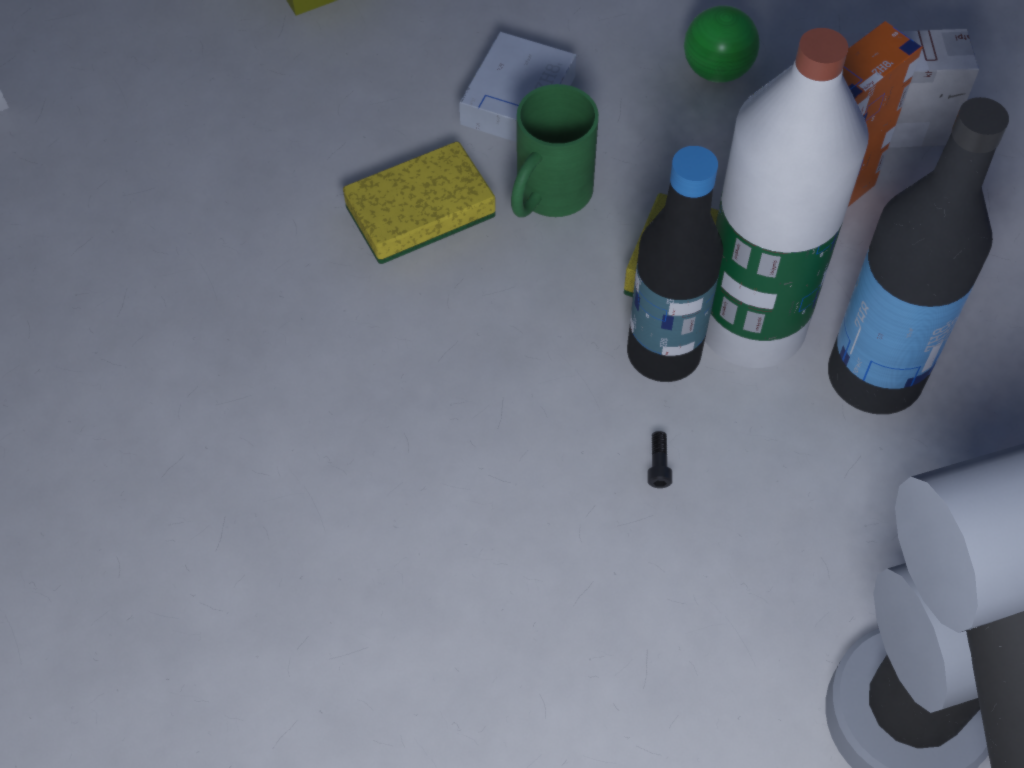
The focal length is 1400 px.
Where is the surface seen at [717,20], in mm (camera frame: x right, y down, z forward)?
(178, -316, 1214)

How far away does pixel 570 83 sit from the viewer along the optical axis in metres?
1.26

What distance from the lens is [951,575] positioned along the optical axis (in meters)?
0.72

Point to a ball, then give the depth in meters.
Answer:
(721,44), 1.211 meters

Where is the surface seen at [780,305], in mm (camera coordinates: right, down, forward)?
(199, -58, 1034)

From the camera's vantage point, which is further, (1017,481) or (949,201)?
(949,201)

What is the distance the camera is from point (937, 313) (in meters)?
0.97

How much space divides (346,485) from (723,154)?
0.45 metres

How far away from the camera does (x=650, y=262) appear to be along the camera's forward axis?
3.243 feet

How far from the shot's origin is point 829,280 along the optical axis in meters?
1.15

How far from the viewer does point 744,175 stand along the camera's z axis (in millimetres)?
938

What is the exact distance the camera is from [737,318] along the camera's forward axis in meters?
1.06

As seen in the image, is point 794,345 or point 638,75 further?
point 638,75

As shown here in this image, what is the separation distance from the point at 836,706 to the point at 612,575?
183 millimetres

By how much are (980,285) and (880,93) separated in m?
0.20

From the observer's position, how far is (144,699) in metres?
0.97

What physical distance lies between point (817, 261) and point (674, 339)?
0.12m

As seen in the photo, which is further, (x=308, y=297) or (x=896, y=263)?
(x=308, y=297)
